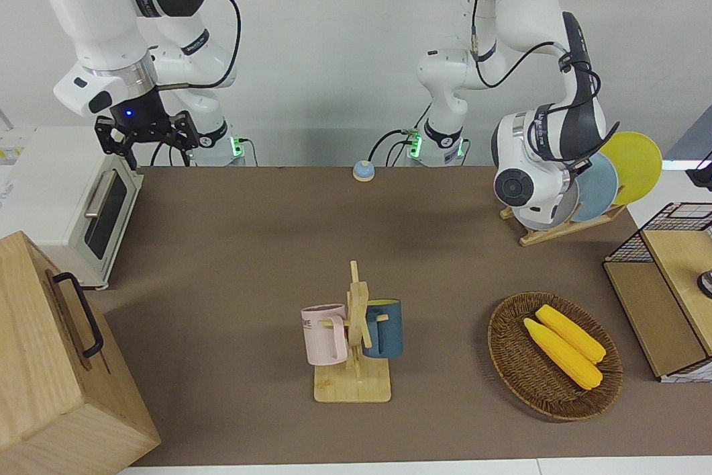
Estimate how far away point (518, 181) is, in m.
0.729
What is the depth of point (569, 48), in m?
0.706
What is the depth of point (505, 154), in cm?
75.4
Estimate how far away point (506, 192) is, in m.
0.751
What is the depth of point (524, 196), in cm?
73.4
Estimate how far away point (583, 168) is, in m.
0.895
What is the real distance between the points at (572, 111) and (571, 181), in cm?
22.2
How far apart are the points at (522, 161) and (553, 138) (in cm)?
5.9
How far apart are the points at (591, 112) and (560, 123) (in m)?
0.046
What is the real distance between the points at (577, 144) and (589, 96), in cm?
8.1
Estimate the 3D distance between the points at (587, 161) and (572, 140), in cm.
24.5
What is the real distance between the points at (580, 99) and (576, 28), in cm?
13.4
